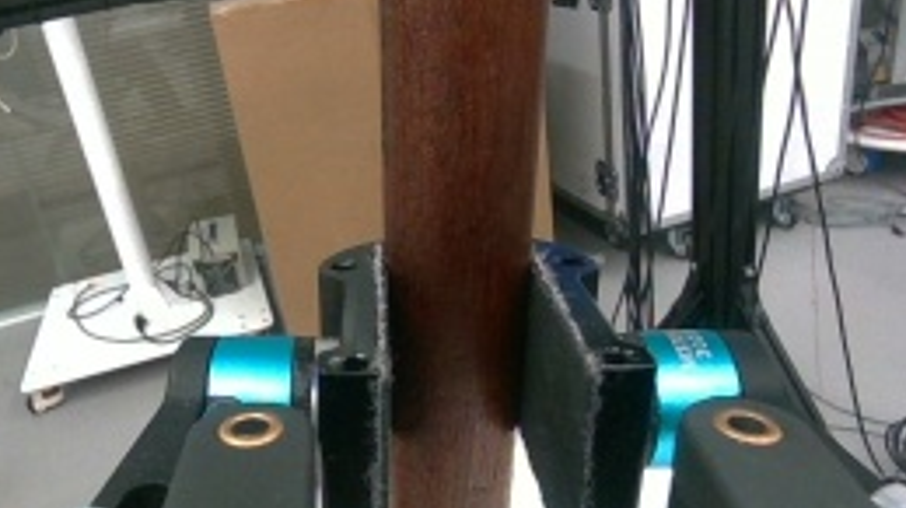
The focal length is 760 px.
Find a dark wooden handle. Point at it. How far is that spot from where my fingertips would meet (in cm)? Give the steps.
Where the fingertips would meet: at (433, 323), depth ≈ 11.2 cm
Dark wooden handle: at (466, 211), depth ≈ 8.8 cm
Ahead = object depth - fingertip depth = 8.8 - 11.2 = -2.4 cm
Right of the fingertips ≈ 0.2 cm
Down from the fingertips ≈ -1.4 cm
Total distance = sqrt(ahead^2 + right^2 + down^2) = sqrt((-2.4)^2 + 0.2^2 + (-1.4)^2) = 2.8 cm
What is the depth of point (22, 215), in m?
2.36
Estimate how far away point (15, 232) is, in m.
2.37
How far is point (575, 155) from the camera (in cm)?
229.4
